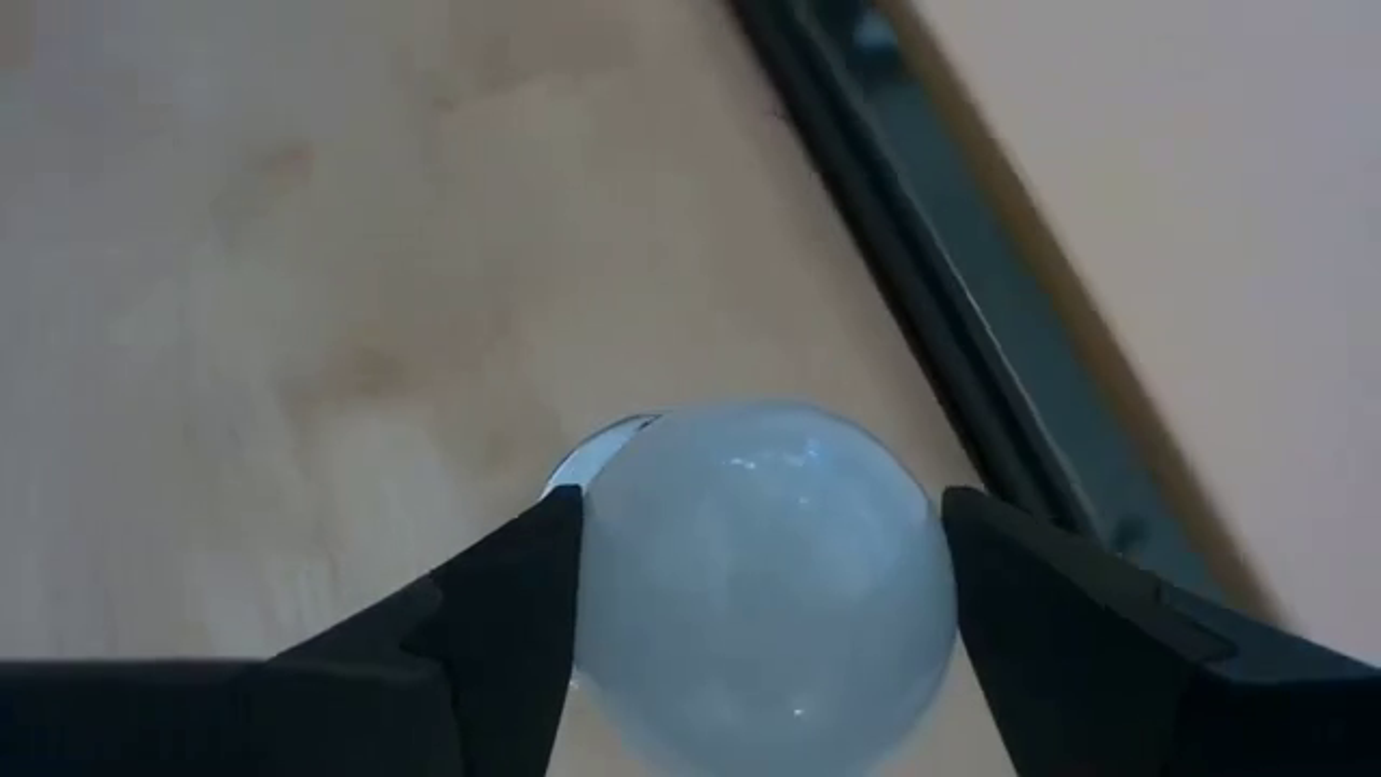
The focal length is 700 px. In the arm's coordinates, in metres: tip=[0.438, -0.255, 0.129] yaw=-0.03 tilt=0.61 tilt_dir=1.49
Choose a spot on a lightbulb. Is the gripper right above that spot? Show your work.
Lightbulb: pixel (769, 566)
Spot straight below the gripper: (763, 508)
Offset right in the picture ≈ 0.000 m
Offset up in the picture ≈ -0.009 m
Picture right, in the arm's axes = (cos(yaw), sin(yaw)) = (cos(-0.03), sin(-0.03)) = (1.000, -0.030)
Picture up, in the arm's axes = (-sin(yaw), cos(yaw)) = (0.030, 1.000)
Move = offset right * picture right + offset up * picture up = 0.000 * (1.000, -0.030) + (-0.009) * (0.030, 1.000) = (0.000, -0.009) m
Goal = tip + move = (0.438, -0.255) + (0.000, -0.009) = (0.438, -0.264) m
Distance to move = sqrt(0.000^2 + (-0.009)^2) = 0.009 m
Lined up (within 0.02 m)? 0.009 < 0.02, so yes
